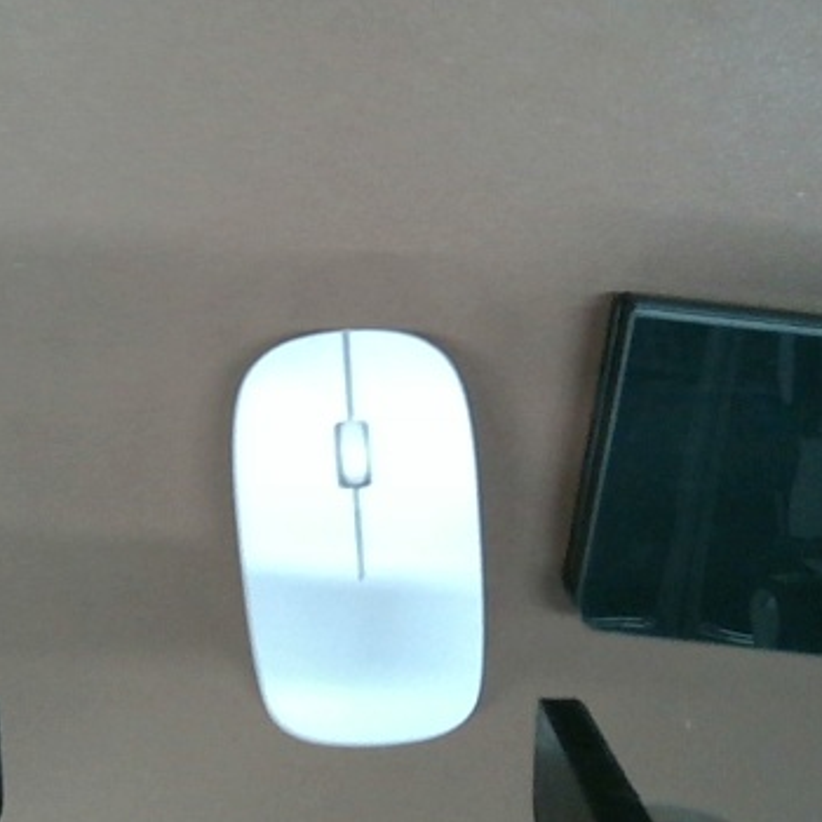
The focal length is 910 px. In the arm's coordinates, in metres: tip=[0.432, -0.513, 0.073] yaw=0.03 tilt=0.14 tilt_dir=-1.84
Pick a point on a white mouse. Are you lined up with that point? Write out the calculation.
White mouse: pixel (358, 536)
Spot straight below the gripper: (292, 603)
Error right in the picture: about 0.017 m
Error up in the picture: about 0.018 m
Picture right, in the arm's axes = (cos(yaw), sin(yaw)) = (cos(0.03), sin(0.03)) = (1.000, 0.030)
Picture up, in the arm's axes = (-sin(yaw), cos(yaw)) = (-0.030, 1.000)
Move = error right * picture right + error up * picture up = 0.017 * (1.000, 0.030) + 0.018 * (-0.030, 1.000) = (0.016, 0.019) m
Target = tip + move = (0.432, -0.513) + (0.016, 0.019) = (0.448, -0.494) m
Length of the move = sqrt(0.016^2 + 0.019^2) = 0.025 m
Lined up (within 0.02 m)? 0.025 >= 0.02, so no
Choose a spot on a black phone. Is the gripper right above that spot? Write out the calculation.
Black phone: pixel (750, 470)
Spot straight below the gripper: (292, 603)
Error right in the picture: about 0.111 m
Error up in the picture: about 0.031 m
Picture right, in the arm's axes = (cos(yaw), sin(yaw)) = (cos(0.03), sin(0.03)) = (1.000, 0.030)
Picture up, in the arm's axes = (-sin(yaw), cos(yaw)) = (-0.030, 1.000)
Move = error right * picture right + error up * picture up = 0.111 * (1.000, 0.030) + 0.031 * (-0.030, 1.000) = (0.110, 0.034) m
Target = tip + move = (0.432, -0.513) + (0.110, 0.034) = (0.542, -0.479) m
Length of the move = sqrt(0.110^2 + 0.034^2) = 0.115 m
Lined up (within 0.02 m)? 0.115 >= 0.02, so no
